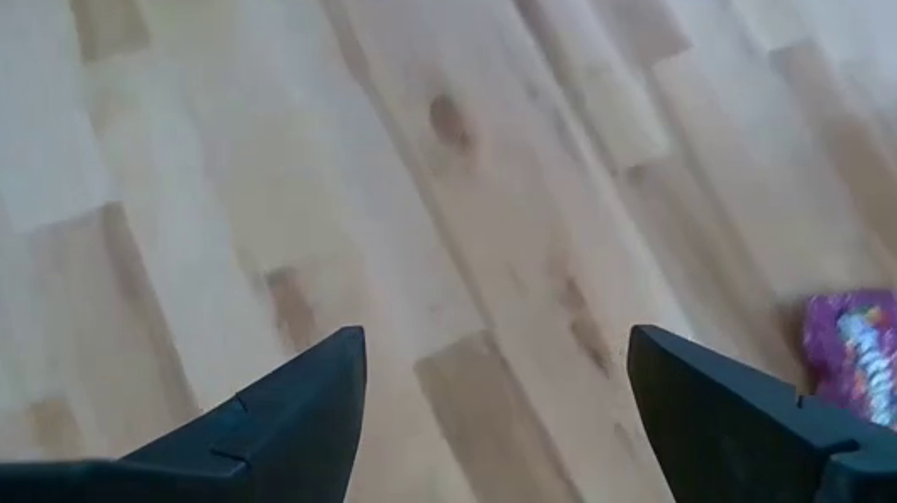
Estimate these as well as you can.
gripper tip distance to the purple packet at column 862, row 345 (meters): 0.250
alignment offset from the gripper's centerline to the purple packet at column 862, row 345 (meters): 0.191 to the right, 0.080 down
